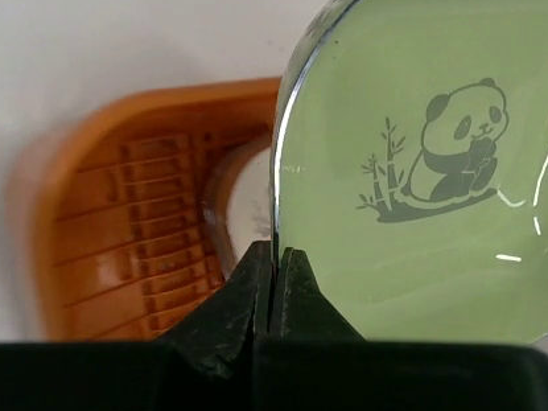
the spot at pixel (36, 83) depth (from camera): 37.4 cm
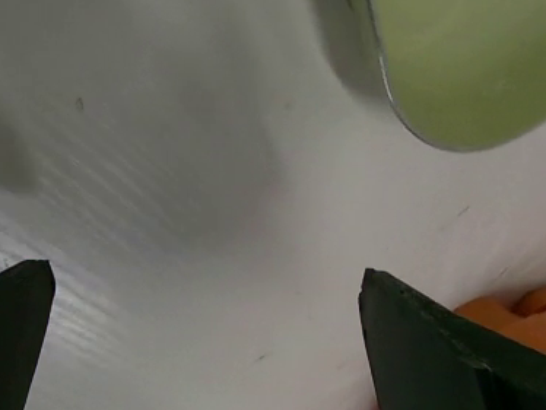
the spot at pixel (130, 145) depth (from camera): 16.0 cm
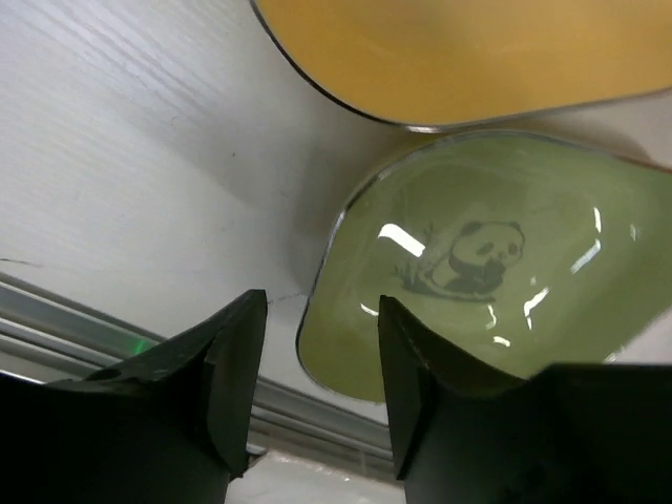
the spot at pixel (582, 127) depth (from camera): 14.9 cm
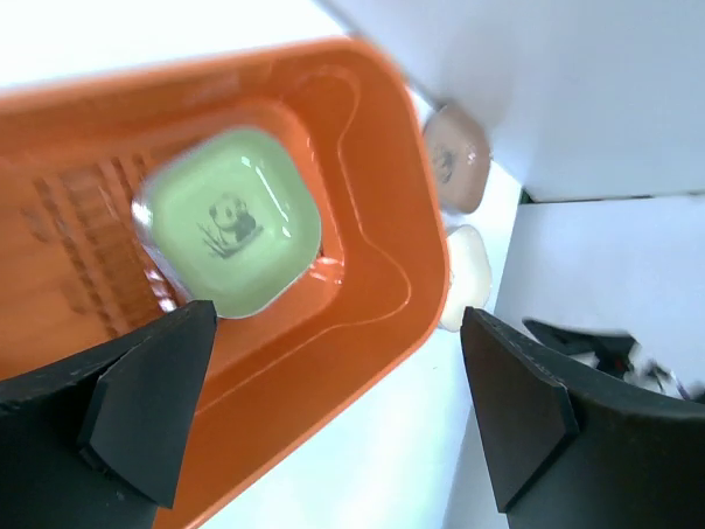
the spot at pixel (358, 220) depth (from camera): 50.6 cm
